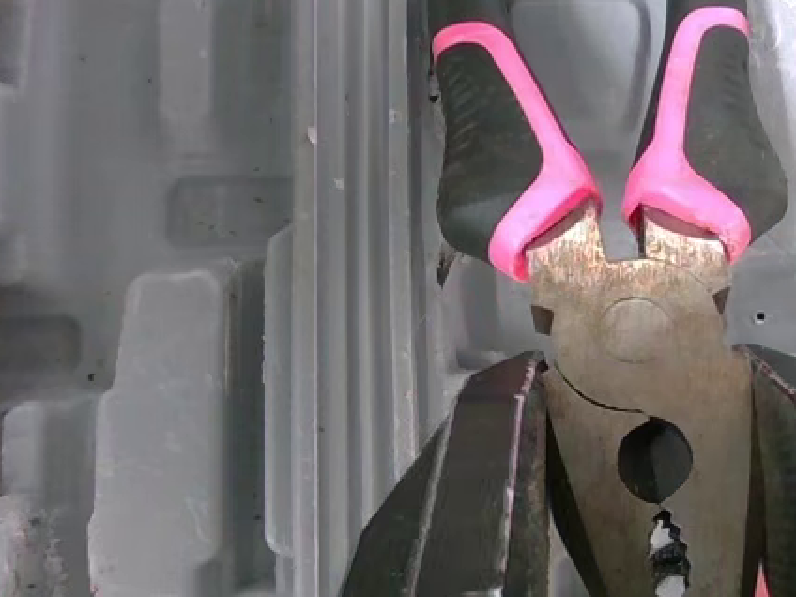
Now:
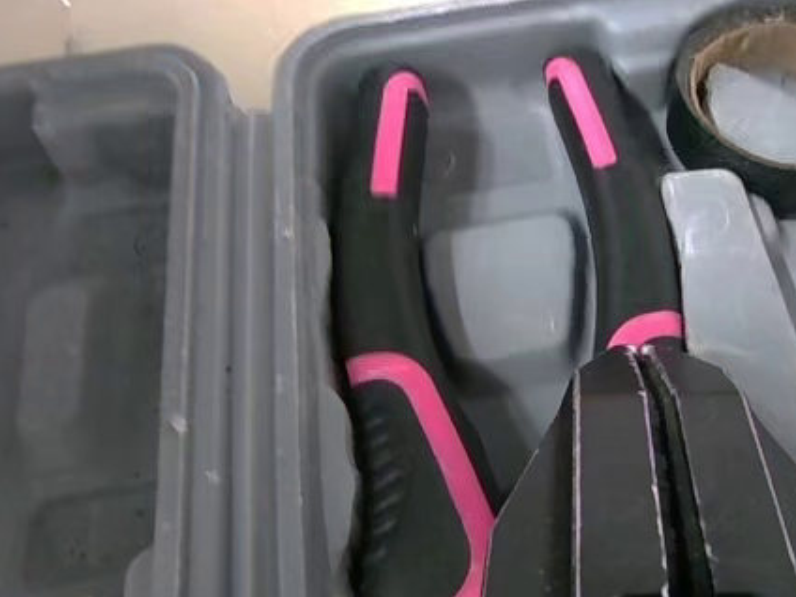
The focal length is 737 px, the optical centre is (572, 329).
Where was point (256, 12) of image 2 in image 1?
out of view
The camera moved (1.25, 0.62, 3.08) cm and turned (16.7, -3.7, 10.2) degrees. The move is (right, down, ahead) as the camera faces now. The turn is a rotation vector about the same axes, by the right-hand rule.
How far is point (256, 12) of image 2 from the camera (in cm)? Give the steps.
In image 1: out of view, so can't triangulate
Estimated depth ≈ 16.5 cm
